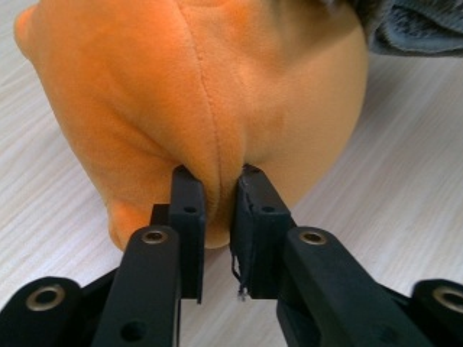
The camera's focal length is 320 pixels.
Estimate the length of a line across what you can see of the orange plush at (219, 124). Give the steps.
True size ≈ 12.1 cm
Edges: (61, 124), (353, 124)
Apparent size = 353 - 61 = 292 px
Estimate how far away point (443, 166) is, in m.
0.166
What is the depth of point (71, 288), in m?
0.060
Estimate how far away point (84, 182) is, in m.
0.183
